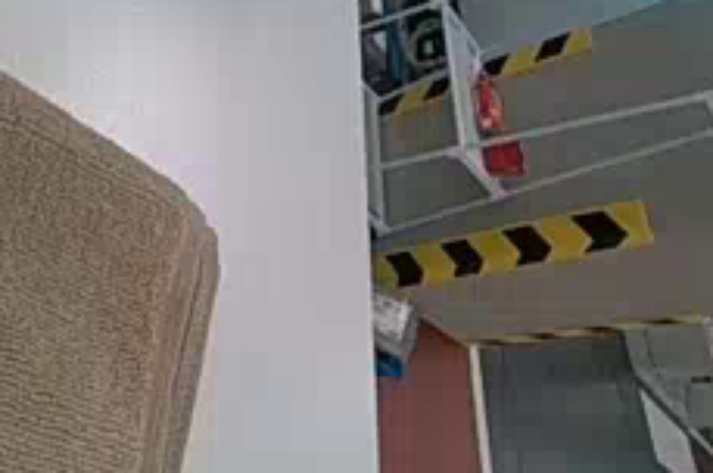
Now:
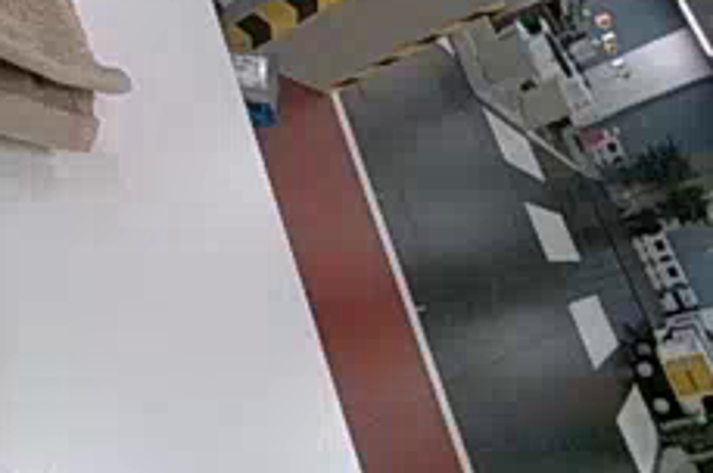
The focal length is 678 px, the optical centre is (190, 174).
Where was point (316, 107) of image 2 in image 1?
[449, 357]
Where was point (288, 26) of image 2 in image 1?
[442, 276]
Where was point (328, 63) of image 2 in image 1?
[476, 321]
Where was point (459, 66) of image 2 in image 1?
[621, 338]
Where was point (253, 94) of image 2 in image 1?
[386, 343]
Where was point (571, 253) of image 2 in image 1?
out of view
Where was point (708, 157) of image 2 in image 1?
out of view
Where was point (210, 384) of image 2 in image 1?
out of view
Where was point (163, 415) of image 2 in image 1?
out of view
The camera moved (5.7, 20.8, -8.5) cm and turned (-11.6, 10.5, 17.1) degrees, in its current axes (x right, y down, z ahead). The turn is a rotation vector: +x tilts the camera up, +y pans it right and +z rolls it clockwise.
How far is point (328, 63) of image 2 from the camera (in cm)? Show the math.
In image 1: (476, 321)
Lens distortion: small
Corrected for the turn = (476, 321) rotated by (11.6, -10.5, -17.1) degrees = (346, 113)
Parallax in y = 113 - 63 = 50 px
Pixels from centre = 113 - 174 = -61 px
Depth = (focal length × move down - pixels from centre × move ahead) / parallax = (678 × 20.8 - (-61) × (-8.5)) / 50 = (14102.4 - 518.5) / 50 = 13583.9 / 50 = 271.7 cm
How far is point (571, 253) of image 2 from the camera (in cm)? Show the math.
In image 1: out of view, so can't triangulate
Depth ≈ 716.7 cm
